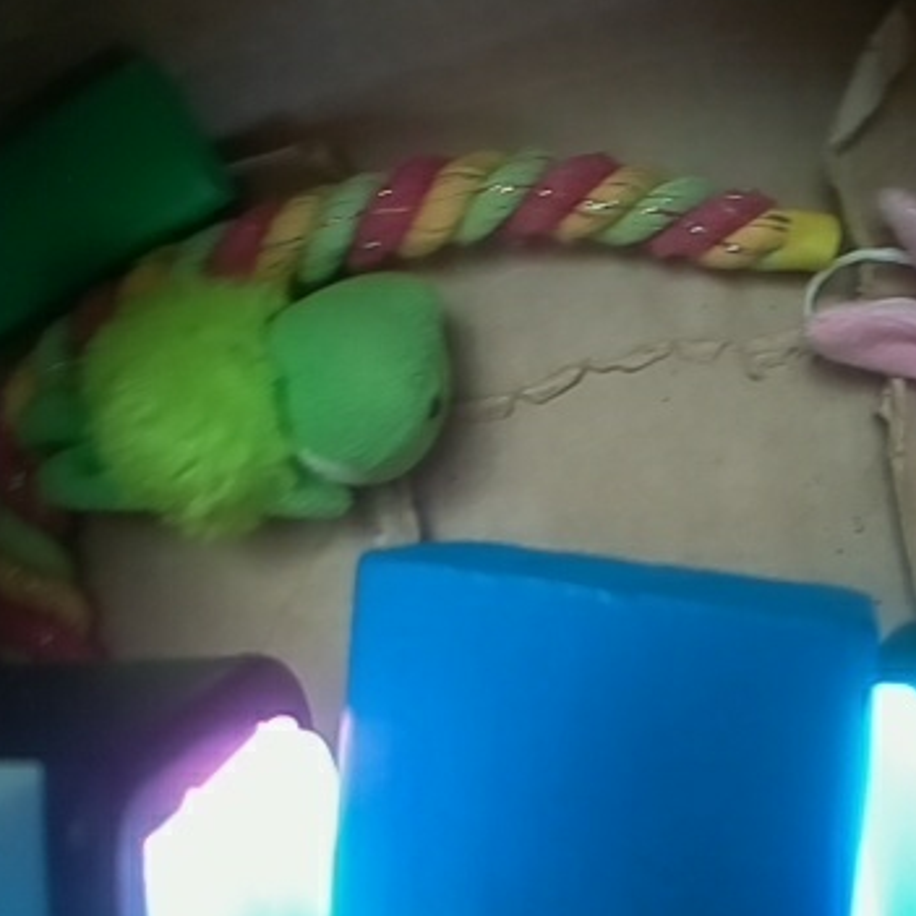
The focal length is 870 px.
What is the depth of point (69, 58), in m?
0.150
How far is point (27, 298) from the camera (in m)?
0.159
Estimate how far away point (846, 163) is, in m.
0.172
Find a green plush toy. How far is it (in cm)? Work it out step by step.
Location: (228, 408)
Edge pixels: (24, 413), (446, 401)
Apparent span = √((446 − 24)² + (413 − 401)²) = 422 px
Actual span ≈ 7.3 cm
Distance = focal length × actual span / apparent span = 870 × 7.3 / 422 = 15.0 cm
